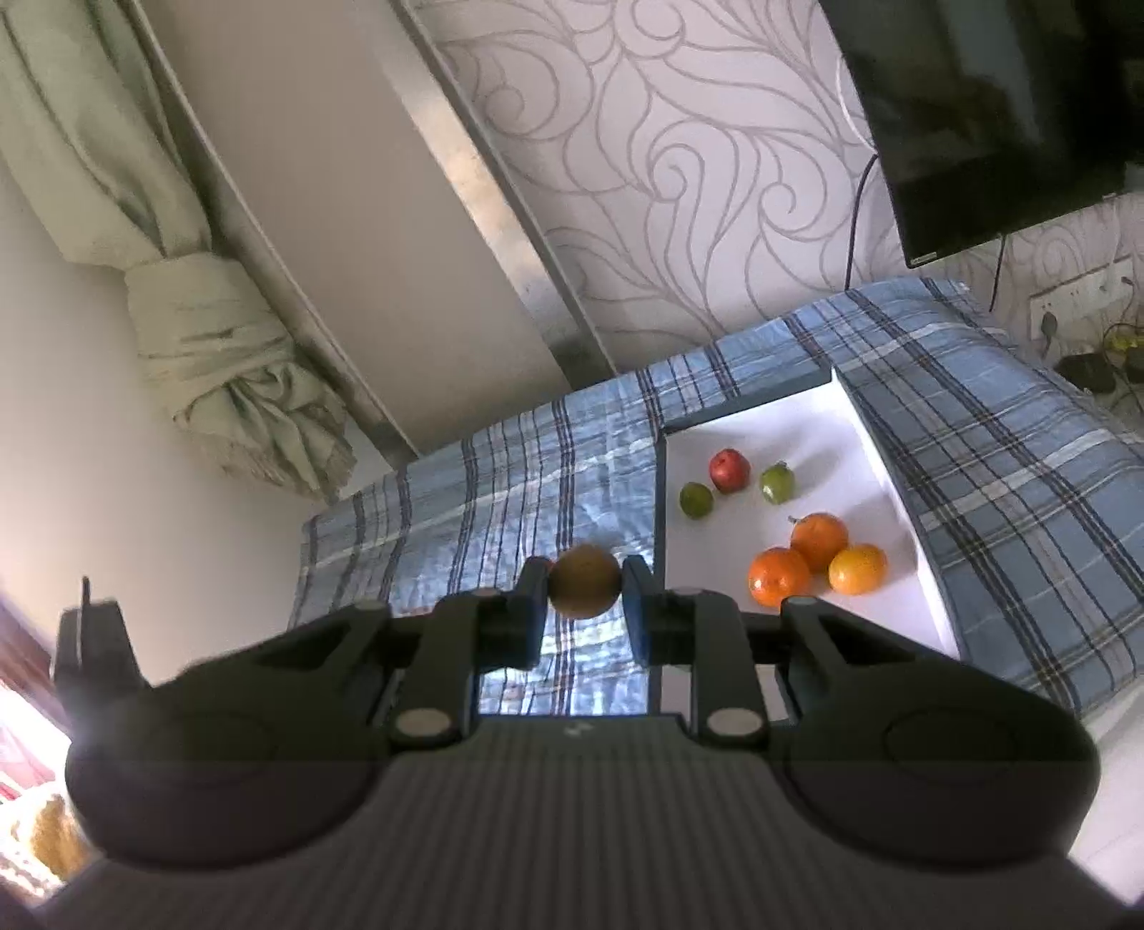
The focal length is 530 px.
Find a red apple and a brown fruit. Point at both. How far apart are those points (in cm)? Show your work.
Red apple: pixel (728, 469), depth ~ 41.3 cm
Brown fruit: pixel (585, 576), depth ~ 13.2 cm
Offset in the image plane ~ 11.8 cm
Depth offset = 41.3 - 13.2 = 28.1 cm
Total distance = sqrt(offset in the image plane**2 + depth offset**2) = sqrt(11.8**2 + 28.1**2) = 30.5 cm
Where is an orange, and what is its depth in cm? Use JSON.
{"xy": [780, 573], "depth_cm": 30.1}
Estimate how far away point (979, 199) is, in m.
0.51
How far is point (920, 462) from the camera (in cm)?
34.9
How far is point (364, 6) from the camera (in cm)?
44.2
